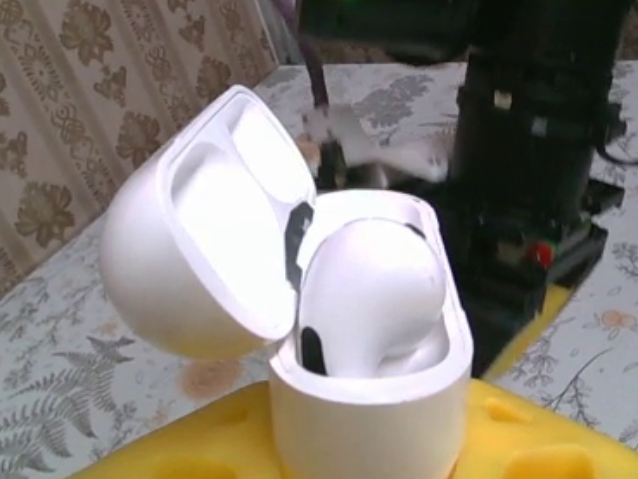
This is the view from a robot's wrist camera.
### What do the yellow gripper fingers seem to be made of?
They seem to be made of plastic.

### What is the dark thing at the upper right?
A black robot arm

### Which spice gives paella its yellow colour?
Saffron

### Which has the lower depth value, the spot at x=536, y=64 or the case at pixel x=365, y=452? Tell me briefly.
The case at pixel x=365, y=452, it seems.

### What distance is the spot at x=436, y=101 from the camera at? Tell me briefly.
70.8 cm or so.

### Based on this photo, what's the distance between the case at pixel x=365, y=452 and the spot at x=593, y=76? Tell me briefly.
Close to 21.3 cm.

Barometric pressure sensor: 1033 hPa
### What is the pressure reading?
1033 hPa

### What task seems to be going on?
Gripping an open earbud case

